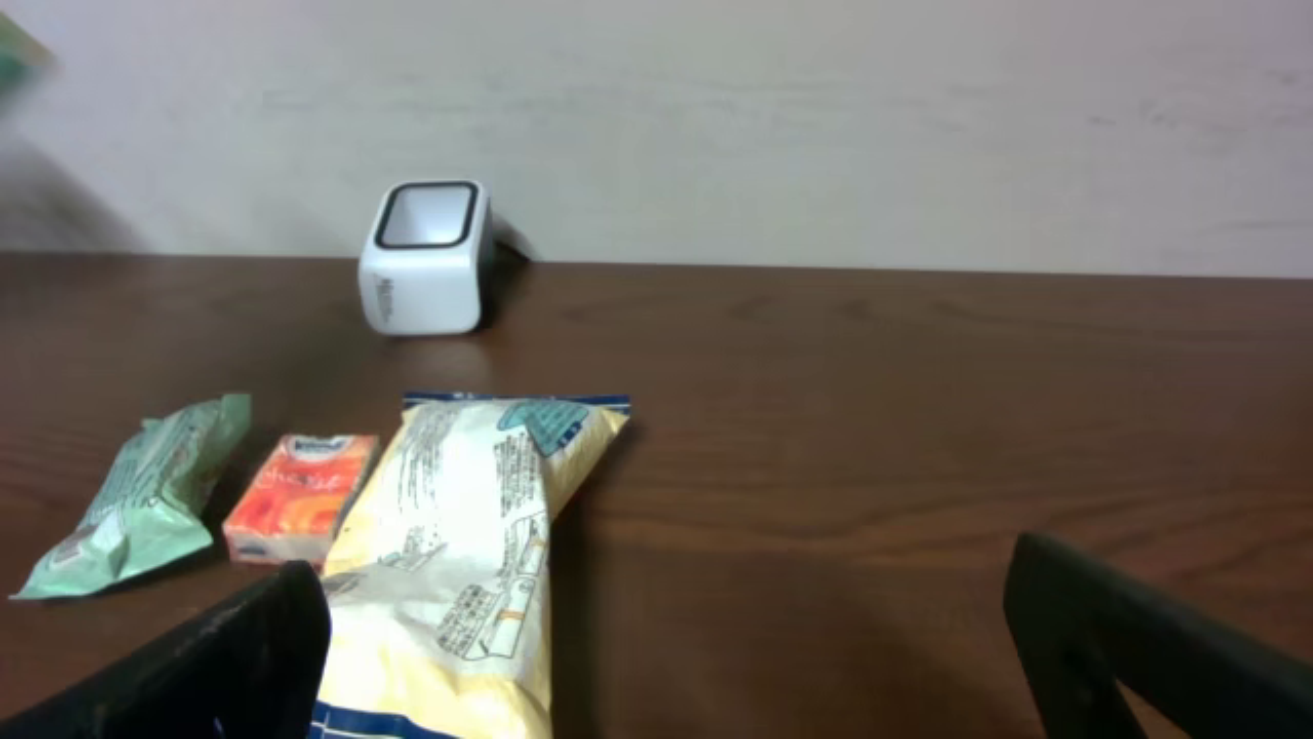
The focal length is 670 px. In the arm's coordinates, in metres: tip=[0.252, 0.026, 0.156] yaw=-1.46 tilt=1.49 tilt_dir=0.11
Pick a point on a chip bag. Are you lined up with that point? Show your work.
Chip bag: at (435, 567)
Going straight down, the gripper lands: below the picture
Offset right in the picture ≈ -0.088 m
Offset up in the picture ≈ 0.123 m
Picture right, in the arm's axes = (cos(yaw), sin(yaw)) = (cos(-1.46), sin(-1.46)) = (0.111, -0.994)
Picture up, in the arm's axes = (-sin(yaw), cos(yaw)) = (0.994, 0.111)
Move = offset right · picture right + offset up · picture up = -0.088 · (0.111, -0.994) + 0.123 · (0.994, 0.111) = (0.112, 0.101) m
Goal = tip + move = (0.252, 0.026) + (0.112, 0.101) = (0.364, 0.127) m
Length of the move = √(0.112² + 0.101²) = 0.151 m
Lined up (within 0.02 m)? 0.151 ≥ 0.02, so no
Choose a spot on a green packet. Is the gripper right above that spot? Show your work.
Green packet: at (138, 530)
Going straight down, the gripper lands: below the picture
Offset right in the picture ≈ -0.235 m
Offset up in the picture ≈ 0.157 m
Picture right, in the arm's axes = (cos(yaw), sin(yaw)) = (cos(-1.46), sin(-1.46)) = (0.111, -0.994)
Picture up, in the arm's axes = (-sin(yaw), cos(yaw)) = (0.994, 0.111)
Move = offset right · picture right + offset up · picture up = -0.235 · (0.111, -0.994) + 0.157 · (0.994, 0.111) = (0.130, 0.251) m
Goal = tip + move = (0.252, 0.026) + (0.130, 0.251) = (0.382, 0.277) m
Length of the move = √(0.130² + 0.251²) = 0.283 m
Lined up (within 0.02 m)? 0.283 ≥ 0.02, so no
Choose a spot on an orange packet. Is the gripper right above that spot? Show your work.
Orange packet: at (280, 524)
Going straight down, the gripper lands: below the picture
Offset right in the picture ≈ -0.172 m
Offset up in the picture ≈ 0.162 m
Picture right, in the arm's axes = (cos(yaw), sin(yaw)) = (cos(-1.46), sin(-1.46)) = (0.111, -0.994)
Picture up, in the arm's axes = (-sin(yaw), cos(yaw)) = (0.994, 0.111)
Move = offset right · picture right + offset up · picture up = -0.172 · (0.111, -0.994) + 0.162 · (0.994, 0.111) = (0.142, 0.189) m
Goal = tip + move = (0.252, 0.026) + (0.142, 0.189) = (0.394, 0.215) m
Length of the move = √(0.142² + 0.189²) = 0.236 m
Lined up (within 0.02 m)? 0.236 ≥ 0.02, so no
